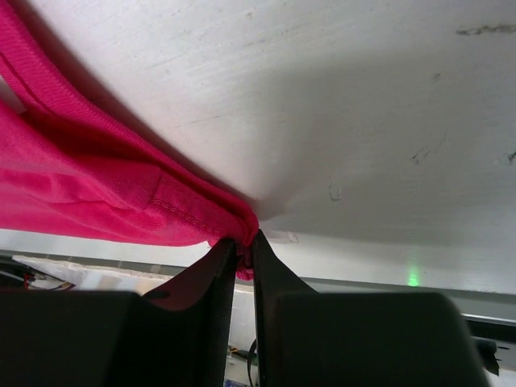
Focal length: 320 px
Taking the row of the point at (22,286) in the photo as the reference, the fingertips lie above it.
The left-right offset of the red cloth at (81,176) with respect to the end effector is 6.0 centimeters left.
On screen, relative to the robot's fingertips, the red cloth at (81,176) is higher.
